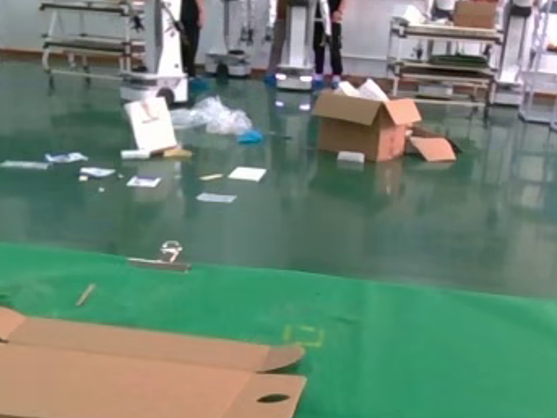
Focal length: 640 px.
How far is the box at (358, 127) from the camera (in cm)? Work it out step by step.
Physical size: about 54.3 cm
Opposite edges: (320, 124), (404, 132)
Size in the image = sqrt((404 - 320)^2 + (132 - 124)^2) = 84 px
Distance = focal length * physical size / size in the image = 640 * 54.3 / 84 = 413.7 cm
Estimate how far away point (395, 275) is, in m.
2.71
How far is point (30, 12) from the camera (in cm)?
525.4
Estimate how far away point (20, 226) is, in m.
2.80
